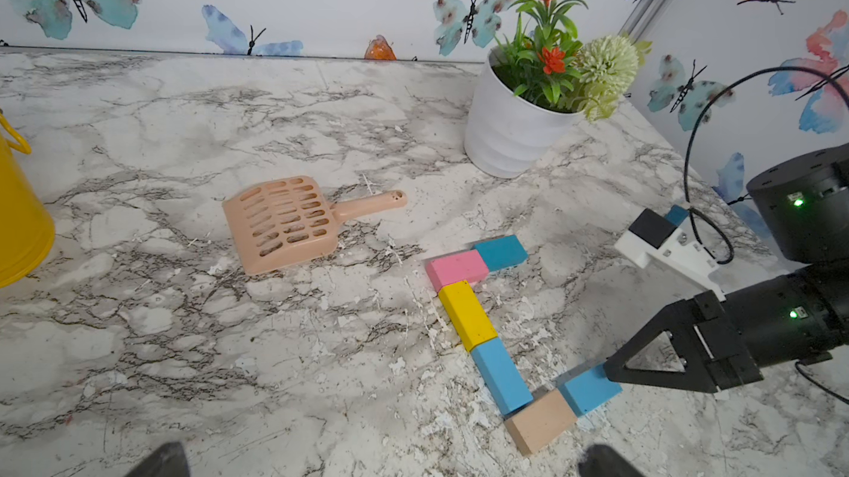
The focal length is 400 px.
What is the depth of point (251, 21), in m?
0.553
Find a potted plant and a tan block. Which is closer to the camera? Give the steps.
Potted plant: pixel (553, 81), depth ≈ 43.1 cm
Tan block: pixel (545, 417), depth ≈ 33.3 cm
Comparison: 33.3 < 43.1
Closer: tan block
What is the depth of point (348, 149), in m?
0.483
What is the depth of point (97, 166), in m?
0.384
